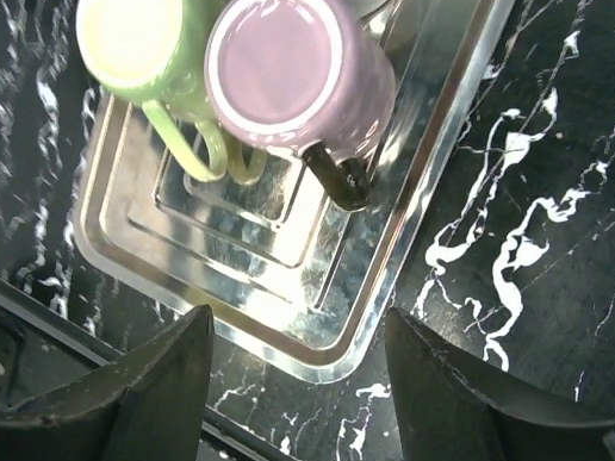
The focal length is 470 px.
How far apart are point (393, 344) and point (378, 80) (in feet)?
0.537

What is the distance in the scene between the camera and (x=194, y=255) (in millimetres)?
351

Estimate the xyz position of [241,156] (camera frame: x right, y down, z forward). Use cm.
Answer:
(-4.7, -5.2, 33.2)

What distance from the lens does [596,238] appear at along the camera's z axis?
0.260 metres

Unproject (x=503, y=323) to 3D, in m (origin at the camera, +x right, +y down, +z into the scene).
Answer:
(0.118, 0.056, 0.279)

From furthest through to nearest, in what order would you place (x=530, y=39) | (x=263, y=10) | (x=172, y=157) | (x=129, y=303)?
1. (x=129, y=303)
2. (x=172, y=157)
3. (x=530, y=39)
4. (x=263, y=10)

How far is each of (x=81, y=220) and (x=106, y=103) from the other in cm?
9.6

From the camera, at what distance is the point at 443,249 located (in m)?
0.289

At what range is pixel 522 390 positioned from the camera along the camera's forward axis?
0.081 m

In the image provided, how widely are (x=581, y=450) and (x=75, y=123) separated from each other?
418 mm

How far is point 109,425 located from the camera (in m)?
0.068

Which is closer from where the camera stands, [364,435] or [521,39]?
[521,39]

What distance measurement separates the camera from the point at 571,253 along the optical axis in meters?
0.265

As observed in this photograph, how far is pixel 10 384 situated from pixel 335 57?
0.418 m

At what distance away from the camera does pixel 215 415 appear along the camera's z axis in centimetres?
35.3

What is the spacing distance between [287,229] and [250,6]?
14.2 centimetres

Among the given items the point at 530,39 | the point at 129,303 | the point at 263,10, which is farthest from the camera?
the point at 129,303

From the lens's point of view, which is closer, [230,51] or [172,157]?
[230,51]

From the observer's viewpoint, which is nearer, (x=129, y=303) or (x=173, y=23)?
(x=173, y=23)

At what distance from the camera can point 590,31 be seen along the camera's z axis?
25.7 centimetres

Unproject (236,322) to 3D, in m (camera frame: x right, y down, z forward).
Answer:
(-0.051, 0.066, 0.334)

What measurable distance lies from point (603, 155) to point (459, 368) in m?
0.223

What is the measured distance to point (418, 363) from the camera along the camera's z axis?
103 mm
